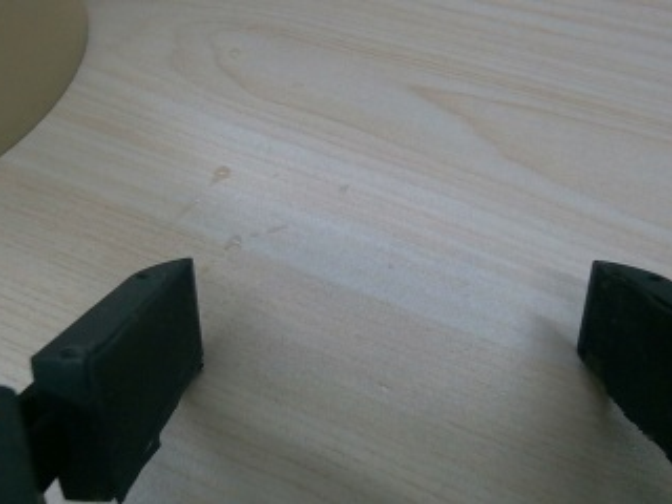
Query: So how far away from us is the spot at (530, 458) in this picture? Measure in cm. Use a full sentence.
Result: Seen from the camera, the spot at (530, 458) lies at a depth of 9.0 centimeters.
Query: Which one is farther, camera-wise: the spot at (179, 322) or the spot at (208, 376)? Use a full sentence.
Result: Of the spot at (179, 322) and the spot at (208, 376), the one with the larger depth is the spot at (208, 376).
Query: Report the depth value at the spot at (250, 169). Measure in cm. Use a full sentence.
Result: The camera sees the spot at (250, 169) at a depth of 12.6 centimeters.
